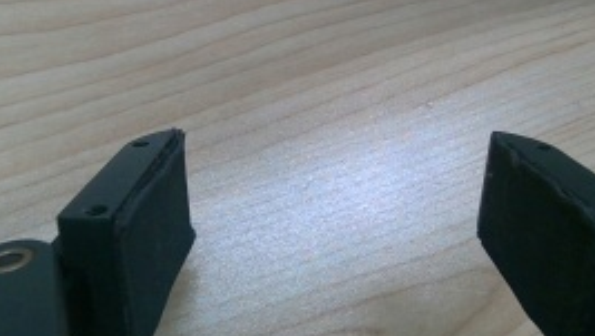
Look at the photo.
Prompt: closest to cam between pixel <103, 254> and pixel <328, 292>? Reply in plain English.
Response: I'd say pixel <103, 254>.

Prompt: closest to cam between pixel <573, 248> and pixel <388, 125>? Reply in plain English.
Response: I'd say pixel <573, 248>.

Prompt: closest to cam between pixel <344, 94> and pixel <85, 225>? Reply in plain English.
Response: I'd say pixel <85, 225>.

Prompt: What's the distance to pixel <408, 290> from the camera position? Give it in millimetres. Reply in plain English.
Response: Roughly 121 millimetres from the viewpoint.

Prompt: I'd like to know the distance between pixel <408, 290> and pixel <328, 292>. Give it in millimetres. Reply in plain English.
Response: The distance is about 21 millimetres.

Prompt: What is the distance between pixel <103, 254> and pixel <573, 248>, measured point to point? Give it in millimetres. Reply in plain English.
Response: That's roughly 71 millimetres.

